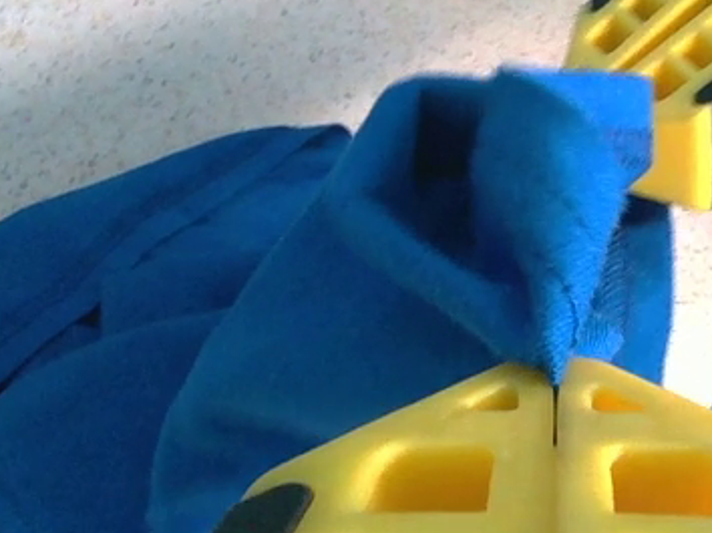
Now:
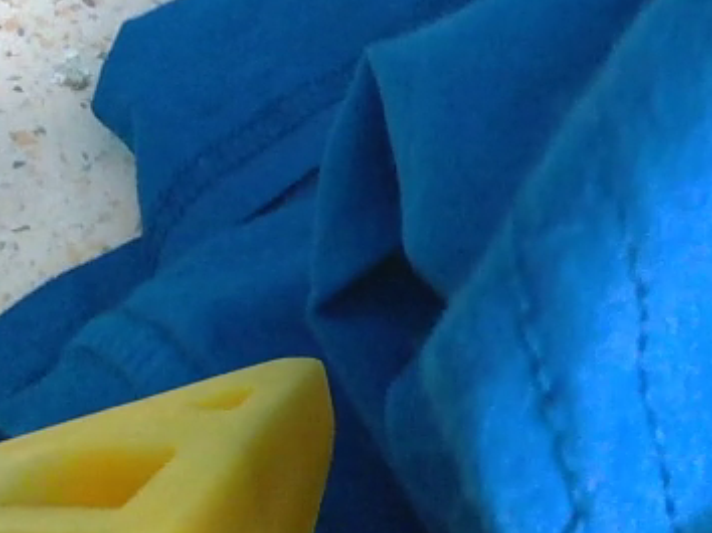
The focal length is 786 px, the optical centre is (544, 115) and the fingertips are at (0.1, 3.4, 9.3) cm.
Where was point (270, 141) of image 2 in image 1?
[10, 335]
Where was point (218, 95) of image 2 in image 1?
out of view
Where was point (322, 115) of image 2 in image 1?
[47, 311]
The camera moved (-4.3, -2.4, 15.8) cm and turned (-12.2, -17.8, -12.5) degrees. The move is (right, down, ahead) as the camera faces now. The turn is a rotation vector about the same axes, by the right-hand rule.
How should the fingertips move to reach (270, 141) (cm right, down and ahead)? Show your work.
In image 1: (10, 335)
Lens distortion: small
Without the rotation = (10, 335) rotated by (12.2, 17.8, 12.5) degrees = (307, 68)
Parallax in y = 68 − 141 = -73 px
Pixels from centre = 68 − 115 = -47 px
Depth = (focal length × move down − pixels from centre × move ahead) / parallax = (786 × (-2.4) − (-47) × 15.8) / (-73) = (-1886.4 − (-742.6)) / (-73) = -1143.8 / (-73) = 15.7 cm
Right of the camera = (x − centre x) × depth / focal length = (270 − 544) × 15.7 / 786 = -5.5 cm
Down from the camera = (y − centre y) × depth / focal length = (141 − 115) × 15.7 / 786 = 0.5 cm
From the fingertips = (right, down, depth) − fingertips = (-5.5, 0.5, 15.7) − (0.1, 3.4, 9.3) = (-5.6, -2.9, 6.4) cm
Between the fingers? no
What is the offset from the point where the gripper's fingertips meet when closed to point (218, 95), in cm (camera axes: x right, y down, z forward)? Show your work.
In image 1: out of view, so can't triangulate
Estimated depth ≈ 16.4 cm
Right of the camera = (x − centre x) × depth / focal length = (218 − 544) × 16.4 / 786 = -6.8 cm
Down from the camera = (y − centre y) × depth / focal length = (95 − 115) × 16.4 / 786 = -0.4 cm
From the fingertips = (right, down, depth) − fingertips = (-6.8, -0.4, 16.4) − (0.1, 3.4, 9.3) = (-6.9, -3.8, 7.1) cm
Between the fingers? no
